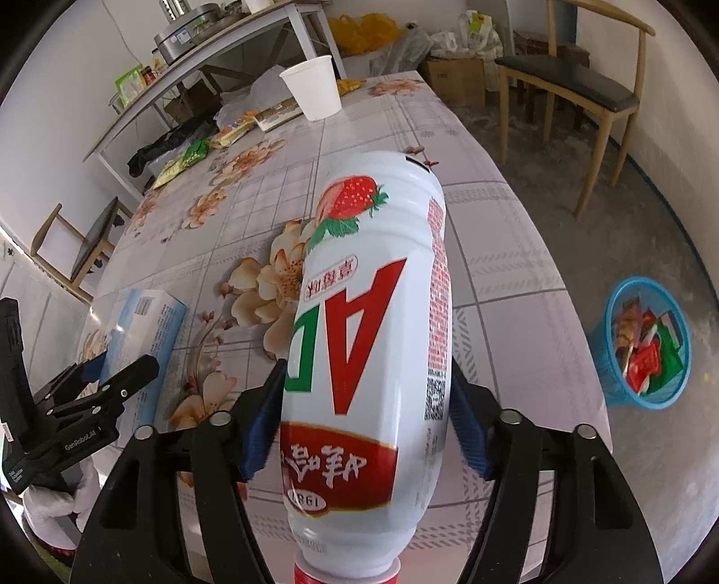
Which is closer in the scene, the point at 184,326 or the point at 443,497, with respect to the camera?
the point at 443,497

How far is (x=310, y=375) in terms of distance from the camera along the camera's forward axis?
0.082 m

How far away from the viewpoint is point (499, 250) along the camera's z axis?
146mm

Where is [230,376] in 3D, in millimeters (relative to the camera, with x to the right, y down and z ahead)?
(-87, 52, 151)

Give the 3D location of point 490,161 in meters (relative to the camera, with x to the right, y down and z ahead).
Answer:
(0.101, -0.109, 0.193)

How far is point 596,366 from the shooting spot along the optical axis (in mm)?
358

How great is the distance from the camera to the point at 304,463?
71mm

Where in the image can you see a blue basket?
(604, 359)

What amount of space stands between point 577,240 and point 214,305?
86.5cm

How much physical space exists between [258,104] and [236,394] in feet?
4.730

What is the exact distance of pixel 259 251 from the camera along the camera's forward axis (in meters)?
0.201

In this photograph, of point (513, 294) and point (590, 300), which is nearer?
point (513, 294)

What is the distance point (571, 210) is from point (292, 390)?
938mm

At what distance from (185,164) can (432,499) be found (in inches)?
22.32

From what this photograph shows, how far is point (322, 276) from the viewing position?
0.316ft

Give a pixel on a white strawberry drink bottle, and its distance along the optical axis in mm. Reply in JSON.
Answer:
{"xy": [369, 314], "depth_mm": 84}

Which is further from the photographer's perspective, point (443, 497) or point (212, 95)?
point (212, 95)

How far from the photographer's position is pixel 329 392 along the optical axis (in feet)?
0.254

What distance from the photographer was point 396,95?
0.302 m
